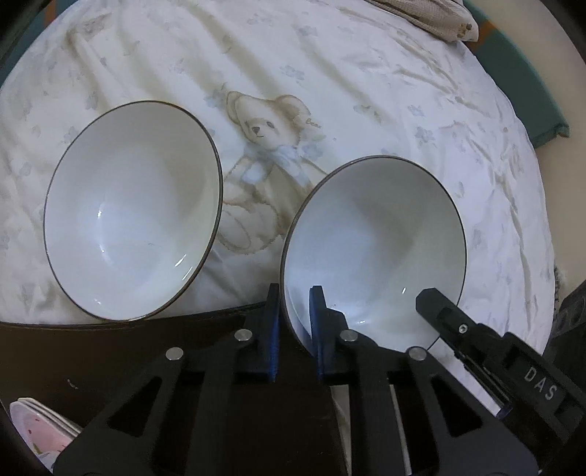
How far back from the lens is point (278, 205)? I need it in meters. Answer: 0.150 meters.
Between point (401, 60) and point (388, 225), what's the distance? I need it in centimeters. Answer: 26.9 centimeters.
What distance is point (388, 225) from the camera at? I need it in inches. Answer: 5.5 inches.
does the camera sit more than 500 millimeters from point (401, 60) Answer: No.
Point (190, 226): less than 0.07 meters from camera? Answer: No.
